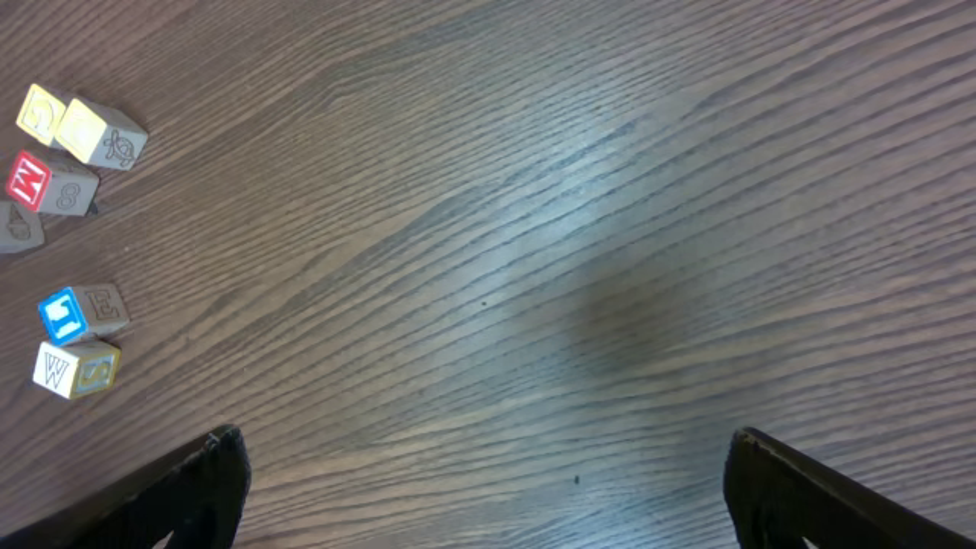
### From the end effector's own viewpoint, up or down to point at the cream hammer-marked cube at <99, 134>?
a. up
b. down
a

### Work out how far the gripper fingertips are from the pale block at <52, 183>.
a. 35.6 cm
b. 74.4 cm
a

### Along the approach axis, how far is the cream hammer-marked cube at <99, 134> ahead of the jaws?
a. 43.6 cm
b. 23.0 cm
b

